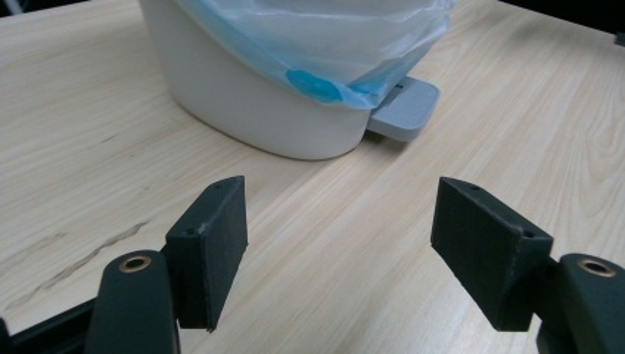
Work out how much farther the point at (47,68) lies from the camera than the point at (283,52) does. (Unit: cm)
13.3 centimeters
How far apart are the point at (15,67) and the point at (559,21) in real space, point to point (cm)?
65.4 centimeters
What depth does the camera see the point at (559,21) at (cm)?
45.5 centimeters
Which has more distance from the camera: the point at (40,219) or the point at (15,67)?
The point at (15,67)
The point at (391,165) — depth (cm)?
22.8 centimeters
